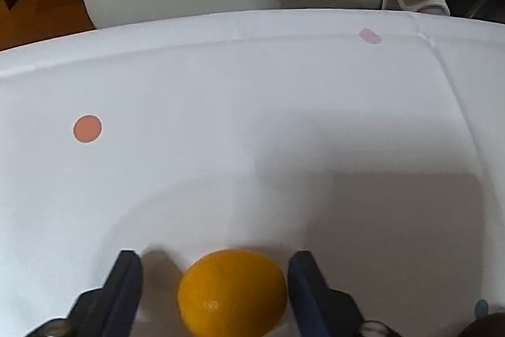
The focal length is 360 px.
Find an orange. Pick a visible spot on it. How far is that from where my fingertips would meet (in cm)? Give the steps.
Where the fingertips would meet: pixel (209, 264), depth ~ 13.1 cm
Orange: pixel (233, 295), depth ~ 10.2 cm
Ahead = object depth - fingertip depth = 10.2 - 13.1 = -2.9 cm
Right of the fingertips ~ 0.7 cm
Down from the fingertips ~ 0.2 cm
Total distance = sqrt(ahead**2 + right**2 + down**2) = sqrt((-2.9)**2 + 0.7**2 + 0.2**2) = 3.0 cm
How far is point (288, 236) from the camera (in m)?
0.136
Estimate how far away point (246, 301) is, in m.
0.102
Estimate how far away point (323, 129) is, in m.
0.152
